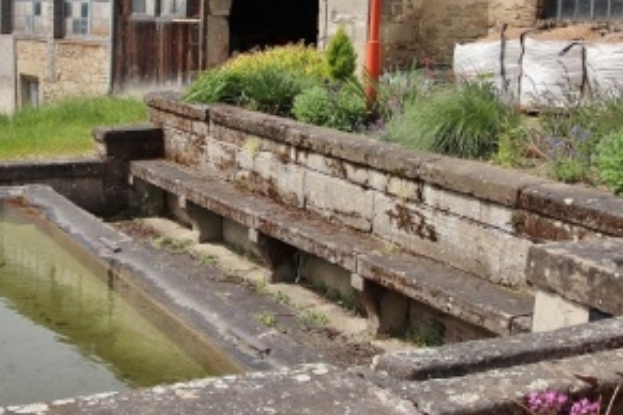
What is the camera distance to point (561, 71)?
11.3m

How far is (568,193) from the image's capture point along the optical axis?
5.63m

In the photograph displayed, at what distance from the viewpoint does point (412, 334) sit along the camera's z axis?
21.8ft

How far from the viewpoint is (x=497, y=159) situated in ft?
22.2

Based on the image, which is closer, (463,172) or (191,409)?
(191,409)

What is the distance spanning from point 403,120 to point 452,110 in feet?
1.86

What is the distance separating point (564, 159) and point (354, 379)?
145 inches

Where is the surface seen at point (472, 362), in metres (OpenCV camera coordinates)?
(0.56, 0.54, 3.40)

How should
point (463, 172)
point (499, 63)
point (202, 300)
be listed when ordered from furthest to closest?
point (499, 63), point (463, 172), point (202, 300)

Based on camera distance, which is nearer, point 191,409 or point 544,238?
point 191,409

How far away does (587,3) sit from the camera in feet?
39.4

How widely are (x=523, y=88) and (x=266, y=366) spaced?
25.5ft

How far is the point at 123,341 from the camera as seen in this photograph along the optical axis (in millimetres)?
5302

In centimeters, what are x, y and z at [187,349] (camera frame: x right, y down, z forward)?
(-68, 77, 511)

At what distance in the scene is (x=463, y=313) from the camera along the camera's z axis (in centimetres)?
582

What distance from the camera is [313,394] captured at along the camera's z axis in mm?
2864

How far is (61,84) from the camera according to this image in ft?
61.6

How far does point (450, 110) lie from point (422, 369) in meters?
4.17

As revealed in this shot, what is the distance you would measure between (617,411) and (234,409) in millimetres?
1238

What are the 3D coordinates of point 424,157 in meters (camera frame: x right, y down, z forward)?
(0.81, -0.36, 6.78)

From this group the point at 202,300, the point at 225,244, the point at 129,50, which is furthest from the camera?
the point at 129,50

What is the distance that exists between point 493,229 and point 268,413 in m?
3.70
